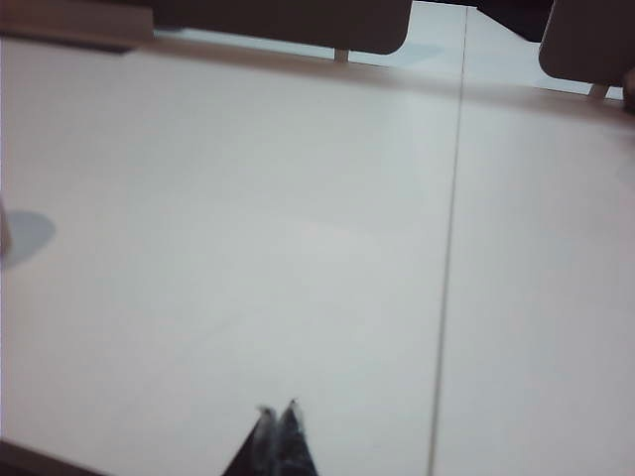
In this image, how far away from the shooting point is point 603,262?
35.4 centimetres

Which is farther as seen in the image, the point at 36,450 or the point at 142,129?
the point at 142,129

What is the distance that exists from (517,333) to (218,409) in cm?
18.6

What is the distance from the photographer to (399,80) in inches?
27.53

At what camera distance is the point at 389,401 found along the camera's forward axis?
0.239 meters

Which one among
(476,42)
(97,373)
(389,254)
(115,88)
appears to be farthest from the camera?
(476,42)

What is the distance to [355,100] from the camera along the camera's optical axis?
2.015 feet

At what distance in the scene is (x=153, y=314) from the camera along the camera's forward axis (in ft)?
0.905

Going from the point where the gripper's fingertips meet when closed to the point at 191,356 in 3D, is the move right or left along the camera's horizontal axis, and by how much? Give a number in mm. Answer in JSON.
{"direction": "left", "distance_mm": 64}

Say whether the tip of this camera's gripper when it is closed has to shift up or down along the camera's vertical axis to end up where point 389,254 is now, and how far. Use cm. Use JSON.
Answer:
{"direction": "up", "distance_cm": 2.4}

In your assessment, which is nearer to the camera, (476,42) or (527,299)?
(527,299)

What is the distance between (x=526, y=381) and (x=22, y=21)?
990 millimetres

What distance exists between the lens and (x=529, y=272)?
338mm

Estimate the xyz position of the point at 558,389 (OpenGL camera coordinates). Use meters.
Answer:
(0.131, -0.085, -0.253)

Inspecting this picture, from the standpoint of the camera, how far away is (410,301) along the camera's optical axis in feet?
0.990

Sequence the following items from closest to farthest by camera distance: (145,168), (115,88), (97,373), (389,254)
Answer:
(97,373)
(389,254)
(145,168)
(115,88)

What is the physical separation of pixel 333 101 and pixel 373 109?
0.056 metres

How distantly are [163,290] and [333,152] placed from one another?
25.2 cm

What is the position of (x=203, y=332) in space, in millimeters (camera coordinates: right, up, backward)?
(-70, -57, -267)

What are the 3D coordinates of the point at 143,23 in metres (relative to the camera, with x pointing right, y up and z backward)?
(-0.304, 0.361, -0.767)

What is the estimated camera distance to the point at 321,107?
1.917ft

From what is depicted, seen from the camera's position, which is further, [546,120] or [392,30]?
[392,30]

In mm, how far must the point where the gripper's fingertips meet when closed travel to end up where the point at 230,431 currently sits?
139

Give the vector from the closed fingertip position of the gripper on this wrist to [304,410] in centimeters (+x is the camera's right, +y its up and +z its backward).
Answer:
(-0.1, -5.1, -13.5)

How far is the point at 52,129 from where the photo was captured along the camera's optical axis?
0.476 meters

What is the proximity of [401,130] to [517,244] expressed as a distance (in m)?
0.229
